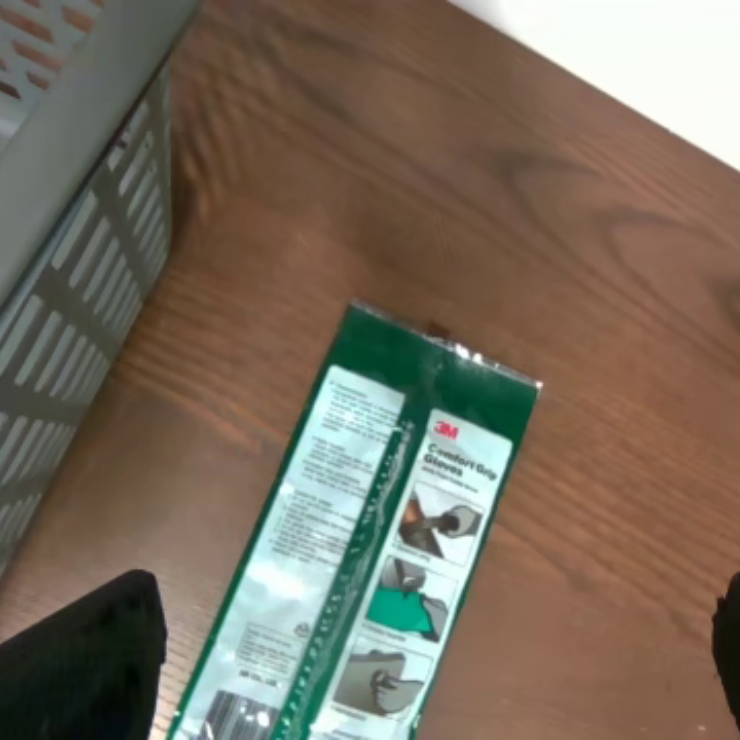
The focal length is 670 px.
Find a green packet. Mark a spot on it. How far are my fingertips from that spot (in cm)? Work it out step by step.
Where the fingertips would meet: at (430, 606), depth ~ 9.5 cm
Green packet: at (344, 599), depth ~ 39.6 cm
Ahead = object depth - fingertip depth = 39.6 - 9.5 = 30.1 cm
Right of the fingertips ~ -5.4 cm
Down from the fingertips ~ 10.2 cm
Total distance = sqrt(ahead**2 + right**2 + down**2) = sqrt(30.1**2 + (-5.4)**2 + 10.2**2) = 32.2 cm
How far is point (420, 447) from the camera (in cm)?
42.6
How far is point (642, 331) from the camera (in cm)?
49.4
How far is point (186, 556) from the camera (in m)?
0.393
